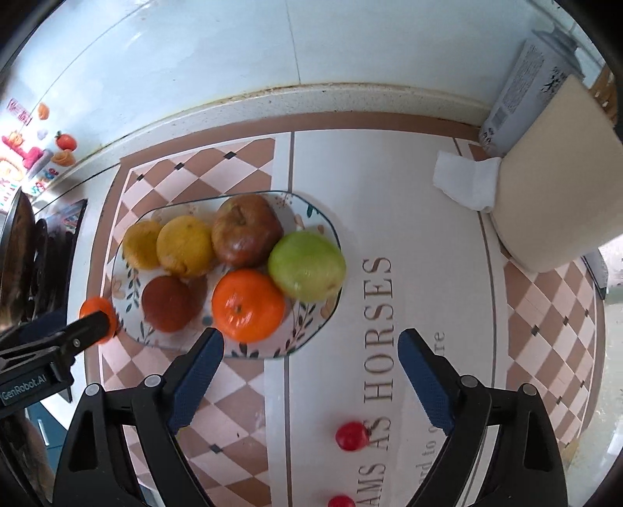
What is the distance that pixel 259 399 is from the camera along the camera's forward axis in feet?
0.686

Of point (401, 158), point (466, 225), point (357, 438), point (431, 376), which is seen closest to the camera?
point (431, 376)

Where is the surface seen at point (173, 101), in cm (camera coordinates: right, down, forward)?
(-19.5, -23.2, 24.2)

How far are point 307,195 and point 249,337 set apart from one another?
160mm

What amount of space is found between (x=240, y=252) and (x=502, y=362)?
0.297m

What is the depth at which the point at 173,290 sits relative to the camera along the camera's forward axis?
192 millimetres

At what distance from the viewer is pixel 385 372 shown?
0.205m

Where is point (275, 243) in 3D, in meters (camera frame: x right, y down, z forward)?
(-0.028, -0.017, 0.193)

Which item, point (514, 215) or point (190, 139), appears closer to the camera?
point (514, 215)

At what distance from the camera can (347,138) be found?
0.271 metres

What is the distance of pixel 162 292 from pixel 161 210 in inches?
4.51

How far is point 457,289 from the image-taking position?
0.216 m

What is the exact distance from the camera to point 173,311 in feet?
0.620

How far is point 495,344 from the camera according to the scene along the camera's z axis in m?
0.195

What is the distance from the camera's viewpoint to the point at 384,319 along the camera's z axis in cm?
21.8

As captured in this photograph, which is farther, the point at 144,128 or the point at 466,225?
the point at 144,128

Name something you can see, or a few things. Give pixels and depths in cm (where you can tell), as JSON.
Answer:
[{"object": "green apple", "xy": [308, 265], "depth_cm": 16.9}, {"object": "patterned glass plate", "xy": [309, 332]}, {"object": "crumpled tissue", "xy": [465, 181], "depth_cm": 23.1}, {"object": "carton", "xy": [522, 90]}, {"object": "beige roll", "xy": [553, 187]}]

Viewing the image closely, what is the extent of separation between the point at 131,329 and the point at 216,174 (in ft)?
0.713
